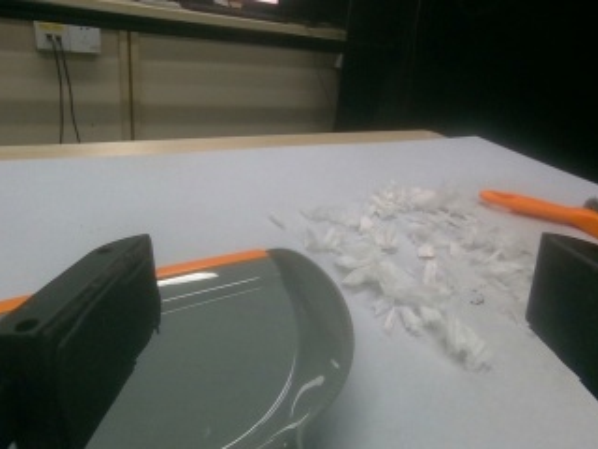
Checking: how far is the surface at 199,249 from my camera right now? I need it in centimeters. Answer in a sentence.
The estimated depth of the surface at 199,249 from the camera is 28.4 cm.
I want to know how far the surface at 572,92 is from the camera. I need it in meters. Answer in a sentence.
From where the picture was taken, the surface at 572,92 is about 0.928 m away.
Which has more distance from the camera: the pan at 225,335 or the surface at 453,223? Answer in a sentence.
Of the surface at 453,223 and the pan at 225,335, the camera is farther from the surface at 453,223.
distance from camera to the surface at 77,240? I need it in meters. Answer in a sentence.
Seen from the camera, the surface at 77,240 lies at a depth of 0.273 m.
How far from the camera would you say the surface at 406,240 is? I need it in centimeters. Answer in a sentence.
The surface at 406,240 appears at a camera distance of 34.2 cm.
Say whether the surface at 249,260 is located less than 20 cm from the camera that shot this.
No.
